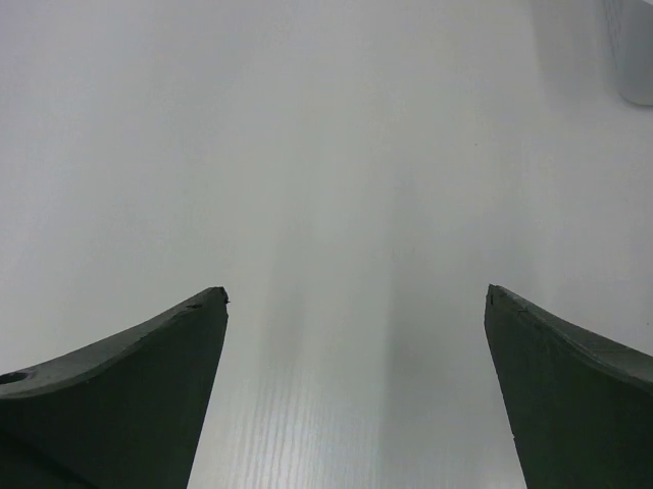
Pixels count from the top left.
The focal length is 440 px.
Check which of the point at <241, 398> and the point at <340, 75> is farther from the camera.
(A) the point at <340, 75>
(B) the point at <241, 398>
A
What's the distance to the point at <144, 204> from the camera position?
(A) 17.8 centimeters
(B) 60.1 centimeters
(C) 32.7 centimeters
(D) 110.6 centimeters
C
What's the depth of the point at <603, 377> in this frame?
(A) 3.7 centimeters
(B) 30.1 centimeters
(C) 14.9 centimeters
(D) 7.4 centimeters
D
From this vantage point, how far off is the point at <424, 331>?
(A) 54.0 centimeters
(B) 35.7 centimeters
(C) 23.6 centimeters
C
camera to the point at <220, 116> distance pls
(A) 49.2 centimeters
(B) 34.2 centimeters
B
